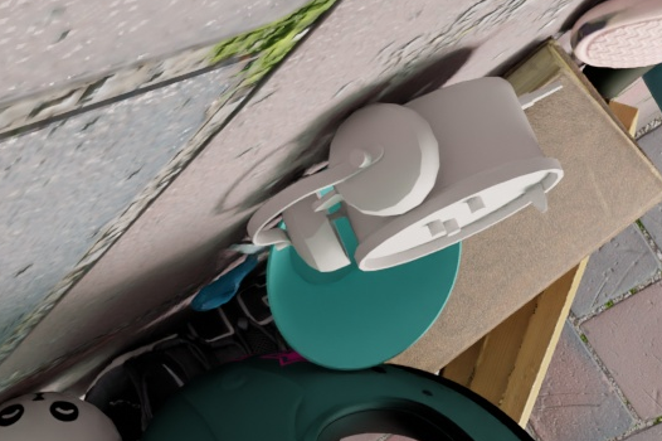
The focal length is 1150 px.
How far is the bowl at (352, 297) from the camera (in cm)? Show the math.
Endpoints: (265, 275), (457, 275)
Physical span: about 10.6 cm
Apparent span = 457 - 265 = 192 px
Distance from the camera = focal length * physical span / apparent span = 1150 * 10.6 / 192 = 63.5 cm
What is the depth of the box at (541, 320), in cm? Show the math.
Endpoints: (637, 109), (465, 386)
Physical span: about 23.6 cm
Apparent span = sqrt((637 - 465)^2 + (386 - 109)^2) = 326 px
Distance from the camera = focal length * physical span / apparent span = 1150 * 23.6 / 326 = 83.3 cm
